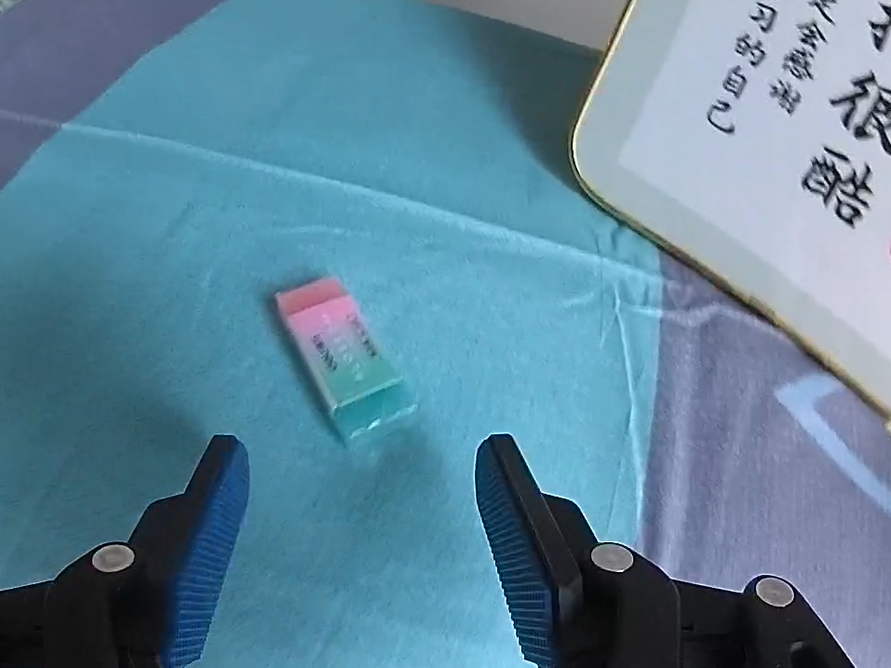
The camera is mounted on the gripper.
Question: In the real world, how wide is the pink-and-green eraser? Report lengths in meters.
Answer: 0.020 metres

